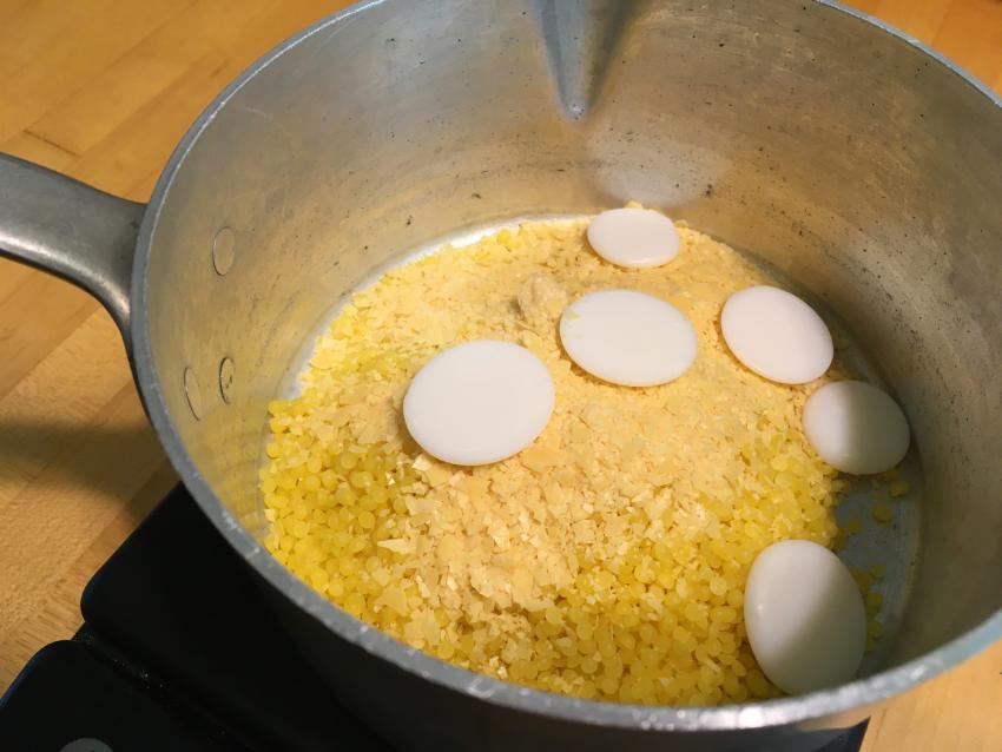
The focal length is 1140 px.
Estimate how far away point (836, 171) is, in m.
0.273
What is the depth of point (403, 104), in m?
0.272
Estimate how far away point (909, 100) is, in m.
0.250
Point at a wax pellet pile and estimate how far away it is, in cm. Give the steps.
Location: (558, 508)
Edges: (270, 409), (831, 541)
Span in pixels = sqrt((831 - 270)^2 + (541 - 409)^2) = 576 px
Real span: about 12.1 cm
Depth = focal length * real span / span in pixels = 1140 * 12.1 / 576 = 23.9 cm
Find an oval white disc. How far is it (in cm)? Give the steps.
Location: (804, 617)
Edges: (785, 541), (822, 688)
Span in pixels = sqrt((822 - 785)^2 + (688 - 541)^2) = 152 px
Real span: about 3.0 cm
Depth = focal length * real span / span in pixels = 1140 * 3.0 / 152 = 22.5 cm
